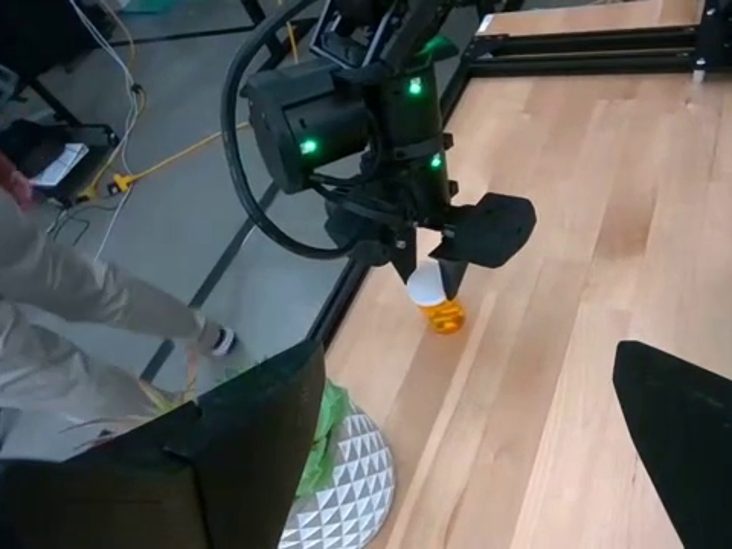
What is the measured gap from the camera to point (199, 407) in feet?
0.259

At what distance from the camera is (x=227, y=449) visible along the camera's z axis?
2.88 inches

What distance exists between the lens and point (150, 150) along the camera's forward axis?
2999mm

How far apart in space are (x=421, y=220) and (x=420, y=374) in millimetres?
172

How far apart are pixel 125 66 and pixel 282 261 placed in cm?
290.4

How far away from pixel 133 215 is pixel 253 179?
0.695 meters

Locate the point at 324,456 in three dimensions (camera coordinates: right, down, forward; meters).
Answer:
(-0.026, 0.116, 0.316)

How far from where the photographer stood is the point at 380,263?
384 millimetres

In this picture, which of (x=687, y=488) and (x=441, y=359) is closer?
(x=687, y=488)

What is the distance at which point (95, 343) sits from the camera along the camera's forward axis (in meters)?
2.139

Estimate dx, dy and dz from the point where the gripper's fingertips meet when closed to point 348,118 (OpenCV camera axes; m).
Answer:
(-0.031, -0.122, 0.216)

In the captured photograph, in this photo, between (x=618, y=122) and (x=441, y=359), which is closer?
(x=441, y=359)

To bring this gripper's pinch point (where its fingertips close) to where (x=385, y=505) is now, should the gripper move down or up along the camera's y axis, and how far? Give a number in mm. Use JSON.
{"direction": "down", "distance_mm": 170}

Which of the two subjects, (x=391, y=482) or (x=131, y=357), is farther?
(x=131, y=357)

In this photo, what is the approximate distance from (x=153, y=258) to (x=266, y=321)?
813 mm

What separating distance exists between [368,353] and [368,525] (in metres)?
0.174

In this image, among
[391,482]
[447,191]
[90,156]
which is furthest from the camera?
[90,156]

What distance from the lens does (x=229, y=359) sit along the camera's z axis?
5.938 feet

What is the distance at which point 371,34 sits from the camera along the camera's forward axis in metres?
0.314

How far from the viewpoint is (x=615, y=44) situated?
659 mm

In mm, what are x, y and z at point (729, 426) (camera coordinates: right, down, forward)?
(50, 21, 63)

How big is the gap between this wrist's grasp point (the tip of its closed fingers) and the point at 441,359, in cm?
38.3

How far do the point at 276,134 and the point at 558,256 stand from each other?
0.326 metres

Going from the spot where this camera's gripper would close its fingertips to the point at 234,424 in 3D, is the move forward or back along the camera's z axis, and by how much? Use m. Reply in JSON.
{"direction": "back", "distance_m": 0.033}

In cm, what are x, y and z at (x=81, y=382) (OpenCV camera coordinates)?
(-72.0, 27.4, 131.4)

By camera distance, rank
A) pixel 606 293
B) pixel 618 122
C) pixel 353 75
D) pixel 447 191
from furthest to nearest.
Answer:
pixel 618 122, pixel 606 293, pixel 447 191, pixel 353 75

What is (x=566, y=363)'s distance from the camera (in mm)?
432
